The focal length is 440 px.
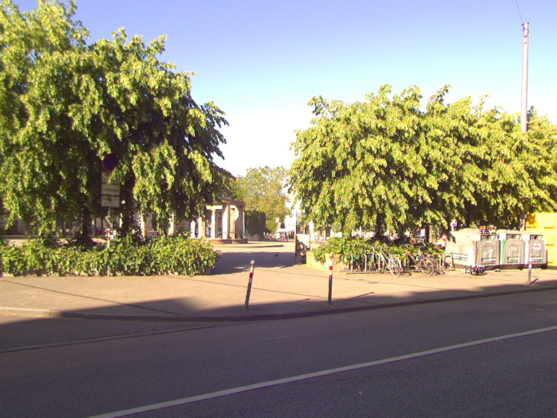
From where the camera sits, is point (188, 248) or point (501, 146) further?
point (501, 146)

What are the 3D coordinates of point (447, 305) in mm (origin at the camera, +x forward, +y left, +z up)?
(9425, -3649, -1995)

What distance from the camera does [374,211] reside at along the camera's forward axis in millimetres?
18123

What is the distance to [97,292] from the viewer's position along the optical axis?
997cm

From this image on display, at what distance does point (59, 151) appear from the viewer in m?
12.6

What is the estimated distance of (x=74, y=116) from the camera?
38.4 ft

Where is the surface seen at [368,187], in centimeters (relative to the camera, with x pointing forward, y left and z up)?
(1581, -323, 72)

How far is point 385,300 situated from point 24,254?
10273mm

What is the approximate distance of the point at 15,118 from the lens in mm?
11523

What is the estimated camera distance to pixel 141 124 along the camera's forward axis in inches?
538

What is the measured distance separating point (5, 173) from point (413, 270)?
44.4ft

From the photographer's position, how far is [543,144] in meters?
20.6

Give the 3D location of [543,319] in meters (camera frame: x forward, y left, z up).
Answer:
(7.73, -4.67, -1.87)

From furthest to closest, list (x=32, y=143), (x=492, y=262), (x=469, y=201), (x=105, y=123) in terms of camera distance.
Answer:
1. (x=469, y=201)
2. (x=492, y=262)
3. (x=105, y=123)
4. (x=32, y=143)

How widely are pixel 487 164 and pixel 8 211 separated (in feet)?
59.5

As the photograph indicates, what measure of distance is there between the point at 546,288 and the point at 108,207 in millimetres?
13483

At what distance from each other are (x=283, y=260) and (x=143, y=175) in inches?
311

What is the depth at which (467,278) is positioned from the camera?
1417 cm

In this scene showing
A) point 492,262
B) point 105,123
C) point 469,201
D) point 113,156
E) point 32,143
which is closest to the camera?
point 32,143

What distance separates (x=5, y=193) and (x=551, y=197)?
22.4 metres

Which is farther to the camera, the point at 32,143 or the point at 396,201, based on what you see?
the point at 396,201

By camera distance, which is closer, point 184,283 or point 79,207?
point 184,283

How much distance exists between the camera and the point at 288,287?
11255 mm
